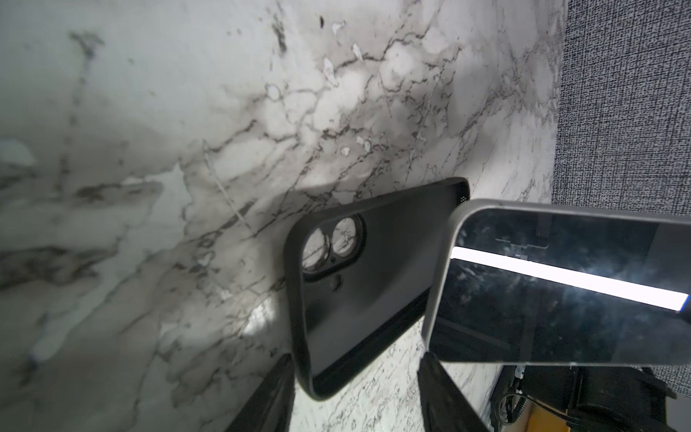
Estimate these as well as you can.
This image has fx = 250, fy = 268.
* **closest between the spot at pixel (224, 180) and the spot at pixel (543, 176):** The spot at pixel (224, 180)
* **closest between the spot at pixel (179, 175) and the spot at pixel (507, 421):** The spot at pixel (179, 175)
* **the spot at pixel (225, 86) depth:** 7.6 centimeters
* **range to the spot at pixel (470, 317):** 10.0 centimeters
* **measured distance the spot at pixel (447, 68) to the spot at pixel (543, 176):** 35.5 centimeters
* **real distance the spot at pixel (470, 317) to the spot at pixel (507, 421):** 38.6 centimeters
